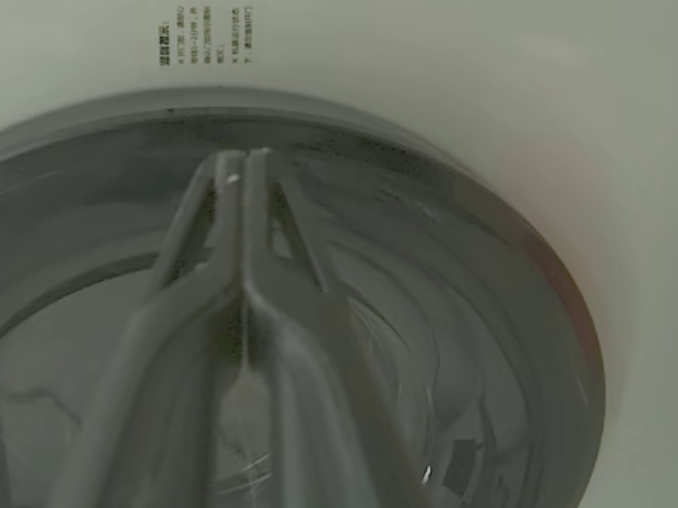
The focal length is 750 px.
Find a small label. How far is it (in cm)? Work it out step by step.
Position in the image: (205, 34)
Edge pixels: (154, 34), (256, 34)
Span in the image = 256 - 154 = 102 px
Actual span ≈ 5.1 cm
Distance = focal length × actual span / span in the image = 750 × 5.1 / 102 = 37.5 cm
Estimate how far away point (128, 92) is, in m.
0.38
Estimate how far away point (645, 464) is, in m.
0.52
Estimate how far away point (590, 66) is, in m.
0.41
